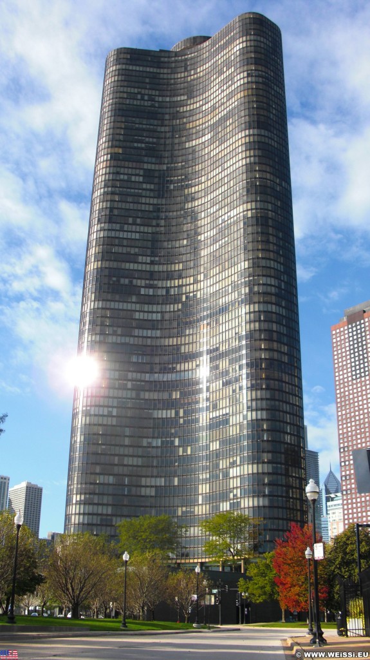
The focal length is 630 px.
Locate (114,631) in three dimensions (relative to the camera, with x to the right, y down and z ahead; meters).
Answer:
(-5.28, 22.44, 47.31)

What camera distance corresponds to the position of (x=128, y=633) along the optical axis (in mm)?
47125

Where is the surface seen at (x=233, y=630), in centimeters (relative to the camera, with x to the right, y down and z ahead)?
(530, 3250, 6869)

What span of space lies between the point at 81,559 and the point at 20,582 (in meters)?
10.4

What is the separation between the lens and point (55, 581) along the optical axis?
212ft

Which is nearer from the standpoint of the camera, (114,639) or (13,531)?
(114,639)

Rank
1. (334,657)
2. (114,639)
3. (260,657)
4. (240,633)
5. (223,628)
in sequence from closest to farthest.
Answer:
(334,657), (260,657), (114,639), (240,633), (223,628)

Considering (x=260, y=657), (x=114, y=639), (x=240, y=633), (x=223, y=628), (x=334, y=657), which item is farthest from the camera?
(x=223, y=628)

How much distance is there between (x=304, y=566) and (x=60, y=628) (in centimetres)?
4247

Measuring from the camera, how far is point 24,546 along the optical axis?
65.2m

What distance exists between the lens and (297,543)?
79.9 metres

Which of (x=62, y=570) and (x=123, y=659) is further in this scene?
(x=62, y=570)

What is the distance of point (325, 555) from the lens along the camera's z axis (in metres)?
73.8

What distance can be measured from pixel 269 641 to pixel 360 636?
13.3m

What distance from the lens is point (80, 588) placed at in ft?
211

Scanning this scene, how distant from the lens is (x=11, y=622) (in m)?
38.7

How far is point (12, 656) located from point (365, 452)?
1476 cm

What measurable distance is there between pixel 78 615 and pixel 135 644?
34.4 m

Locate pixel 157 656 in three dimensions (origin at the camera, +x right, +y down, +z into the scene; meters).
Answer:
(-1.09, 12.88, 25.06)

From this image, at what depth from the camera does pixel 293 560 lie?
254 feet

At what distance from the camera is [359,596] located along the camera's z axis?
110ft

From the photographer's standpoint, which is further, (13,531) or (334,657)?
(13,531)

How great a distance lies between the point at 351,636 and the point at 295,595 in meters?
44.7
